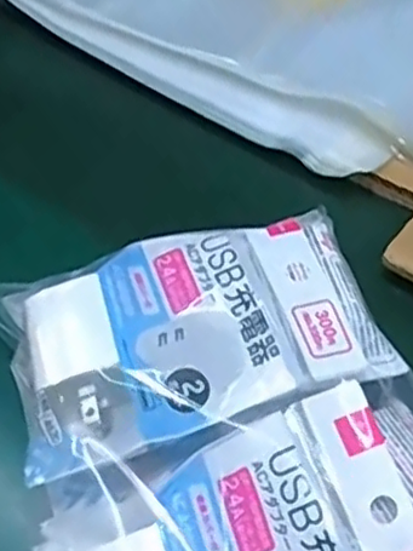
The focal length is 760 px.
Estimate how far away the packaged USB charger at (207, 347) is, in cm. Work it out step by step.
Endpoints: (18, 385), (357, 282)
Real size ~ 14.2 cm
Size in the image = sqrt((357 - 18)**2 + (385 - 282)**2) = 354 px
Distance = focal length * real size / size in the image = 760 * 14.2 / 354 = 30.5 cm
